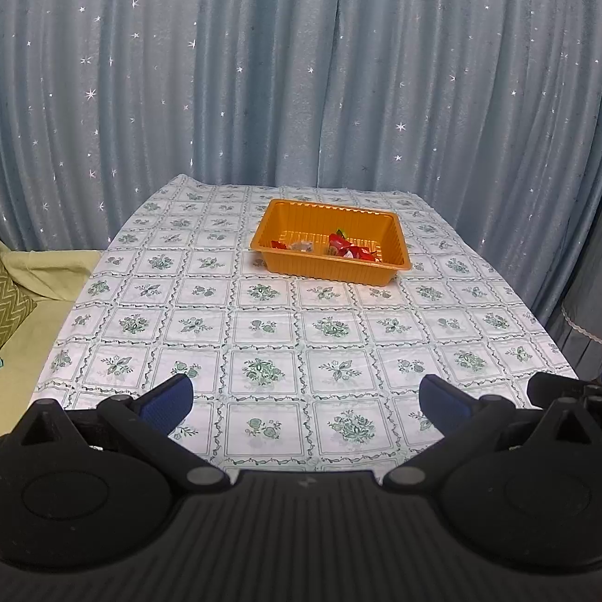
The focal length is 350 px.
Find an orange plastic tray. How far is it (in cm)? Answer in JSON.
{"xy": [297, 218], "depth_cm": 73.1}
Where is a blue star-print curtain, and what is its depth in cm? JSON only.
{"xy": [316, 93], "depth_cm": 86.2}
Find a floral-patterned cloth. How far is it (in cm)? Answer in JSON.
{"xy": [269, 324], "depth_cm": 51.1}
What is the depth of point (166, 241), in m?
0.68
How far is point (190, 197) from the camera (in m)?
0.88
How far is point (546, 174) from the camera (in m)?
1.12
